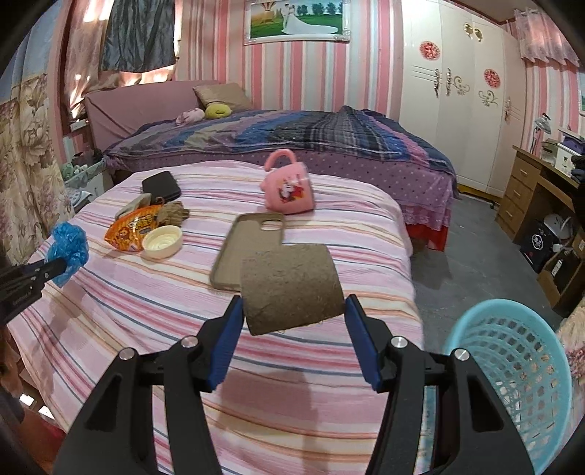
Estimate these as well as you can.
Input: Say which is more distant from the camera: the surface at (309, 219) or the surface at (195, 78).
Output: The surface at (195, 78).
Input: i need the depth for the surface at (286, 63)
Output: Roughly 2169 millimetres.
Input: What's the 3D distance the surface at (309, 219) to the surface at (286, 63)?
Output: Roughly 2839 millimetres.
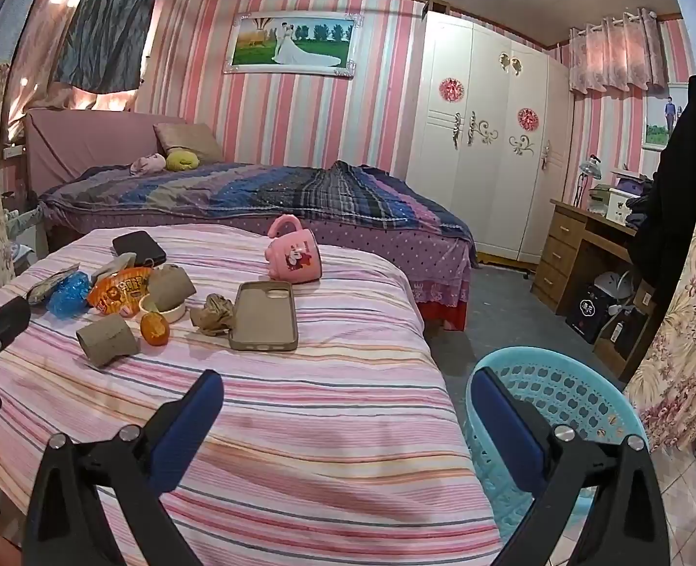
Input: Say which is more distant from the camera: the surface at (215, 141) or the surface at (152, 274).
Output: The surface at (215, 141).
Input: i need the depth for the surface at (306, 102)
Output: Roughly 2536 millimetres.
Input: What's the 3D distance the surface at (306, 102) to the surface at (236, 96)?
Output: Roughly 739 millimetres.
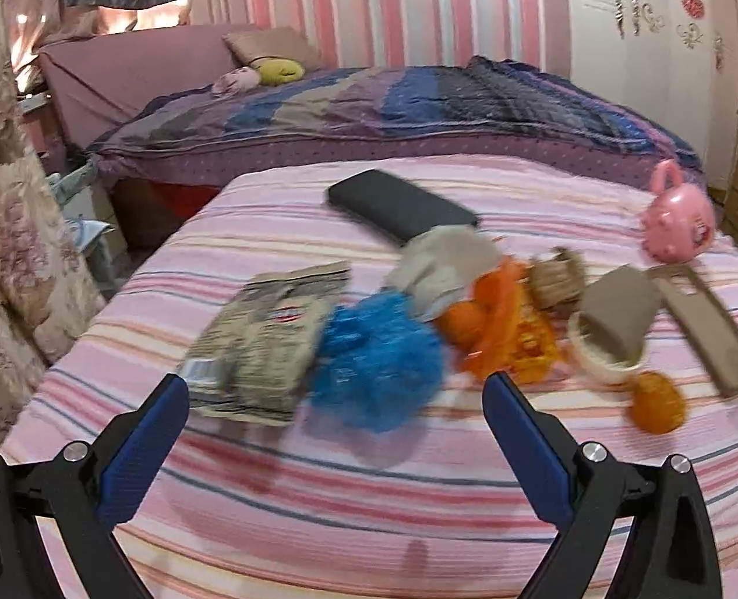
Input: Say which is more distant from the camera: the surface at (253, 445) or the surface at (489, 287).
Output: The surface at (489, 287).
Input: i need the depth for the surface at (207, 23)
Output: Roughly 1742 millimetres.
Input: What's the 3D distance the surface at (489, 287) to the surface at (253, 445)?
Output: Roughly 168 millimetres.
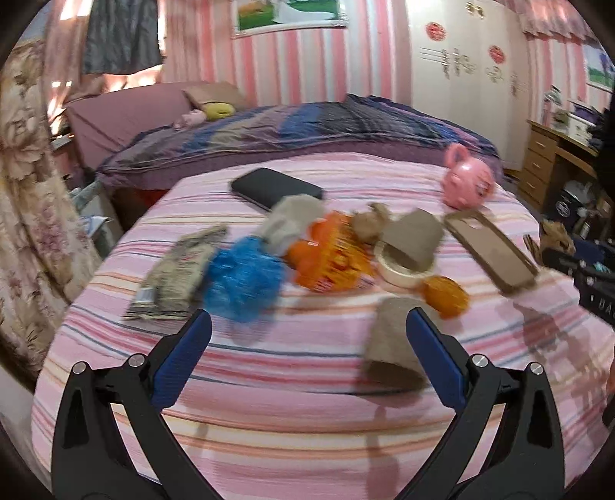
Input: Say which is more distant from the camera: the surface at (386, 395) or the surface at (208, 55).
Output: The surface at (208, 55).
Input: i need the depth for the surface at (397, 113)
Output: Roughly 1168 millimetres.
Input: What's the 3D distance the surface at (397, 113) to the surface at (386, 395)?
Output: Roughly 1436 millimetres.
